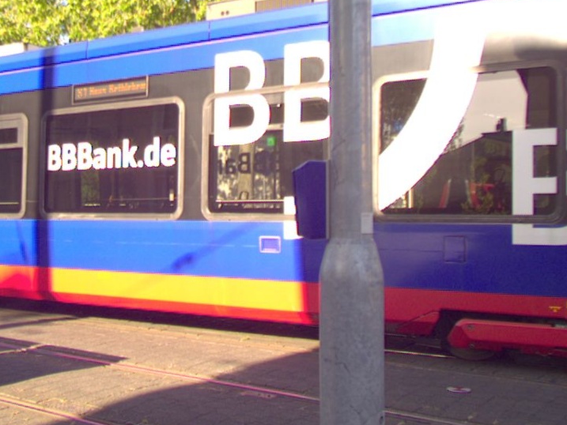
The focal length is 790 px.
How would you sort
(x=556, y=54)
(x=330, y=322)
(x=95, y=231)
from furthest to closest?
(x=95, y=231) → (x=330, y=322) → (x=556, y=54)

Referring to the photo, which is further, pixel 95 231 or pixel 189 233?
pixel 95 231

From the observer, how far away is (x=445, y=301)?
7057 mm

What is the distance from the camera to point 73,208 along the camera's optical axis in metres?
8.76

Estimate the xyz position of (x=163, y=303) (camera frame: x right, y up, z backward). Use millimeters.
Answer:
(-1290, -952, -8378)

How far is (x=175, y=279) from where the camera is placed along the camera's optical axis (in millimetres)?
8245

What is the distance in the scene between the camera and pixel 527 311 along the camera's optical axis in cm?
683

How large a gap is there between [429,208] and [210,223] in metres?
2.16

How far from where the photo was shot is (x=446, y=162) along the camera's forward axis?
276 inches

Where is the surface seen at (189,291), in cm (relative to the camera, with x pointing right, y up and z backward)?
(-99, -80, -817)

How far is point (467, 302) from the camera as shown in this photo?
275 inches

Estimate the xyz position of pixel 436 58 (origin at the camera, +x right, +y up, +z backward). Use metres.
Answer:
(1.29, 1.31, -7.18)

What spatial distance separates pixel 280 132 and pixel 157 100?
1.51 m

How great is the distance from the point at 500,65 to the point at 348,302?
2365 millimetres

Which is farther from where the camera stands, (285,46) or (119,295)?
(119,295)

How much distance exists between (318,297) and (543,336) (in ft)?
6.31

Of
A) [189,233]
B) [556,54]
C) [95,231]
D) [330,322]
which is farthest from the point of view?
[95,231]

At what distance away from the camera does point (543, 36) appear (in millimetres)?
6725

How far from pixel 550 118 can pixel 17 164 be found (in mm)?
6819

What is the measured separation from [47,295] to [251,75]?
141 inches

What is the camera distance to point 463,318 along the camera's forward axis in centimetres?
699

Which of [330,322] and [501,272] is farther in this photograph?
[330,322]

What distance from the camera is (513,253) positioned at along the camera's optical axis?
6796 mm
